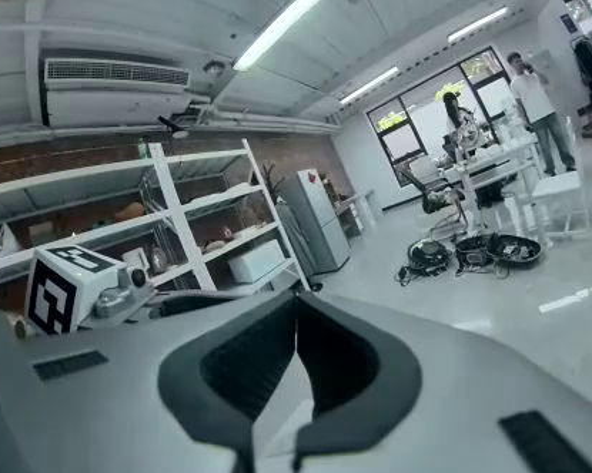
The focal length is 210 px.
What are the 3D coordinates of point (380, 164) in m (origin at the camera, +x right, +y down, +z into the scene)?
(1.876, -1.544, 4.378)

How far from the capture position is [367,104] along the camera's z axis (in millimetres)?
3991

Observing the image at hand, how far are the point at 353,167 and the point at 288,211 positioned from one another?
2.813m

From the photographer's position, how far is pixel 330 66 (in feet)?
8.397

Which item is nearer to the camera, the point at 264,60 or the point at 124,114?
the point at 124,114

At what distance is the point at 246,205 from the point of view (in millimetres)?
2764

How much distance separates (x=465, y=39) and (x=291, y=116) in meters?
3.966

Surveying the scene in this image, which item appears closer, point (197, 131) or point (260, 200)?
point (197, 131)

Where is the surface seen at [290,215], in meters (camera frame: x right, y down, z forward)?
(-0.071, -0.250, 2.641)

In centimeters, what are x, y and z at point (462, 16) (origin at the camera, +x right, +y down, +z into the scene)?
(260.0, -317.8, 165.6)

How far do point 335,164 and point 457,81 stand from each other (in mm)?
3306

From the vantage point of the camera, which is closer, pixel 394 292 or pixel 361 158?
pixel 394 292

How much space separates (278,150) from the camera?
3.477 meters

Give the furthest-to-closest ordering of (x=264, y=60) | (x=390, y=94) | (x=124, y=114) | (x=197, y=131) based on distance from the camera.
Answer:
(x=390, y=94) → (x=197, y=131) → (x=264, y=60) → (x=124, y=114)

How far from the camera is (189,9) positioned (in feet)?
3.241

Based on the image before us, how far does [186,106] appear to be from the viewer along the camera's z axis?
1854 millimetres

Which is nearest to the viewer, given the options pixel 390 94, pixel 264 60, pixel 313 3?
pixel 313 3

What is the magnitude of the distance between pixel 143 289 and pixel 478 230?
9.307 ft

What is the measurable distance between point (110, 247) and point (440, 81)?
5892mm

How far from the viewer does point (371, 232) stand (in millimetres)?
3958

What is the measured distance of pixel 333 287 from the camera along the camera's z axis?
259.2 centimetres

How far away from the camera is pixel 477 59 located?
2.614 meters

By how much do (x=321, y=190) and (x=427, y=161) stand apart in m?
2.065
